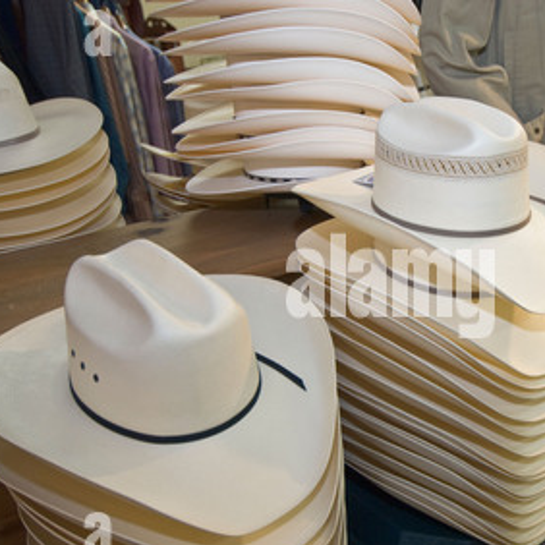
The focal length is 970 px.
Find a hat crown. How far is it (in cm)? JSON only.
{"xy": [155, 344], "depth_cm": 83.6}
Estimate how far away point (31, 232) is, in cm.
127.4
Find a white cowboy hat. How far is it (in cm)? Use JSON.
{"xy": [476, 201], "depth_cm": 97.2}
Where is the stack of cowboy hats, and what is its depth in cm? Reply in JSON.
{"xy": [462, 317], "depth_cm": 100.0}
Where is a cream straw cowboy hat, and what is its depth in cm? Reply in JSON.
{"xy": [161, 532], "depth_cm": 87.6}
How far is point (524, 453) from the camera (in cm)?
103.1
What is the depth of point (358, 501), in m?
1.17
